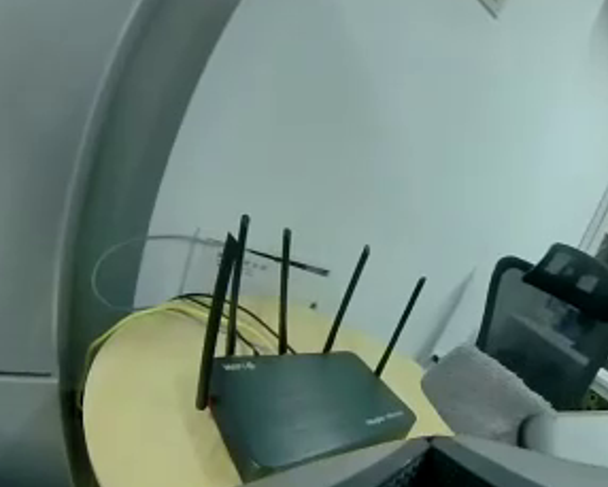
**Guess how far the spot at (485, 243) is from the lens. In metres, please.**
0.946 m

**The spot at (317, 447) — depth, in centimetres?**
31.8 cm

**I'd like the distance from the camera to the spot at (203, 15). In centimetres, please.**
57.6 cm

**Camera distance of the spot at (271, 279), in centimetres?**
75.1 cm

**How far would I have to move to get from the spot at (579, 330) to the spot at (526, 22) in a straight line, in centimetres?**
102.4 cm

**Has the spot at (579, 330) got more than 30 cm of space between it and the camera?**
yes

